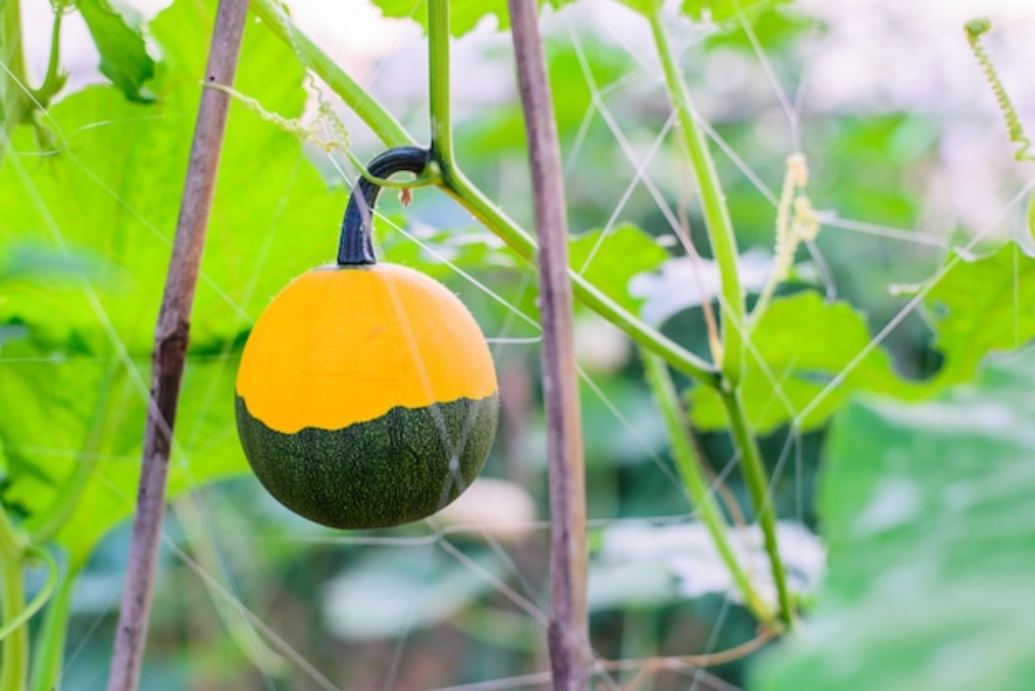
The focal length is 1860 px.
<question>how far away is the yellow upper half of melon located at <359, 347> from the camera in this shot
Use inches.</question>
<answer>Depth: 20.3 in.</answer>
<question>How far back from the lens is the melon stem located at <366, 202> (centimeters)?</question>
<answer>Somewhere near 53.0 cm.</answer>
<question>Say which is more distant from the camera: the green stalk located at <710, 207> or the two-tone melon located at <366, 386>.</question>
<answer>The green stalk.</answer>
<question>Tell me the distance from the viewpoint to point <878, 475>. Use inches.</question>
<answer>I'd say 14.9 in.</answer>
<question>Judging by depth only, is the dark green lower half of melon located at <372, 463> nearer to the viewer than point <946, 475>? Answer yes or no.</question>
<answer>No.</answer>
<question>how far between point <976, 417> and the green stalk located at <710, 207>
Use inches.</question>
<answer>It comes to 11.3 in.</answer>
